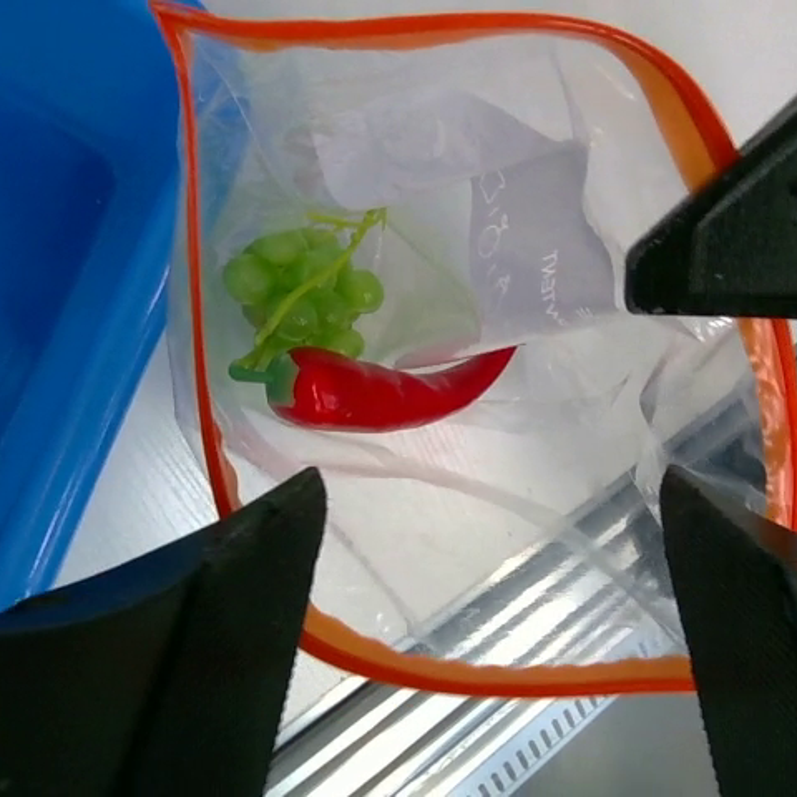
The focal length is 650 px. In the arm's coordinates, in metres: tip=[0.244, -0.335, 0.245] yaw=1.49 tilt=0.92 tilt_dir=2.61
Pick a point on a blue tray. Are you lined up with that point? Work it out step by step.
Blue tray: pixel (70, 175)
Spot straight below the gripper: (282, 398)
Offset right in the image ≈ -0.092 m
Offset up in the image ≈ 0.106 m
Image right, in the arm's axes = (cos(yaw), sin(yaw)) = (cos(1.49), sin(1.49)) = (0.081, 0.997)
Image up, in the arm's axes = (-sin(yaw), cos(yaw)) = (-0.997, 0.081)
Move = offset right × image right + offset up × image up = -0.092 × (0.081, 0.997) + 0.106 × (-0.997, 0.081) = (-0.113, -0.083) m
Target = tip + move = (0.244, -0.335) + (-0.113, -0.083) = (0.131, -0.418) m
Length of the move = √((-0.113)² + (-0.083)²) = 0.140 m
Lined up (within 0.02 m)? 0.140 ≥ 0.02, so no
